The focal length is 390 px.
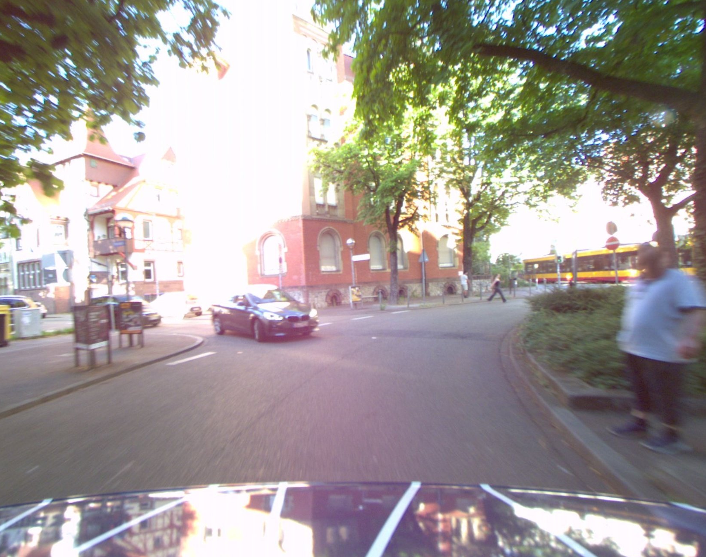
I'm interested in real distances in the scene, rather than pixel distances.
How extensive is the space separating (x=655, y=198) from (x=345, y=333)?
1131 centimetres

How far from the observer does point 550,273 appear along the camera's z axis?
167ft

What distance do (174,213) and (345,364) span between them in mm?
34770

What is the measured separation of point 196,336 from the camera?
13307 mm

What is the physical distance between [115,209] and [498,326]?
30.8 m

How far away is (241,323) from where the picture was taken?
11112 mm

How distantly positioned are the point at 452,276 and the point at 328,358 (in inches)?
934

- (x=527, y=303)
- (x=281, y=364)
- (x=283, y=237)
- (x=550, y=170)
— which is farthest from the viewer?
(x=283, y=237)

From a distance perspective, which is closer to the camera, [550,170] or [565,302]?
[565,302]

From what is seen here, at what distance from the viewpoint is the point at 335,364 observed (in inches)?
309

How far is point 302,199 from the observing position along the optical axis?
73.6ft

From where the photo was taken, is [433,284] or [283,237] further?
[433,284]

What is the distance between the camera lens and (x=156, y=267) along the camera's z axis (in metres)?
34.3

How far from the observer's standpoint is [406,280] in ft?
93.8

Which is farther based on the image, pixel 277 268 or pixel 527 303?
pixel 277 268

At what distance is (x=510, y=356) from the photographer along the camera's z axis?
872cm

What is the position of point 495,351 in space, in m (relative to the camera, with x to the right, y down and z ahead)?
(3.00, 1.60, 9.26)

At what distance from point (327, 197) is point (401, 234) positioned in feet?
23.2

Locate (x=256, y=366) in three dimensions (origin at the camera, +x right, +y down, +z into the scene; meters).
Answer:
(-2.05, 1.83, 7.92)

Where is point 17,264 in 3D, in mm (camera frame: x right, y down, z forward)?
(-32701, -1489, 33252)

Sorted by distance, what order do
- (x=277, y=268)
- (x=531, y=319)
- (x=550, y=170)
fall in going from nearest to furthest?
(x=531, y=319) < (x=550, y=170) < (x=277, y=268)

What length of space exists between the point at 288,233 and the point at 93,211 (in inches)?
812

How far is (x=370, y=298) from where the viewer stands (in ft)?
86.0
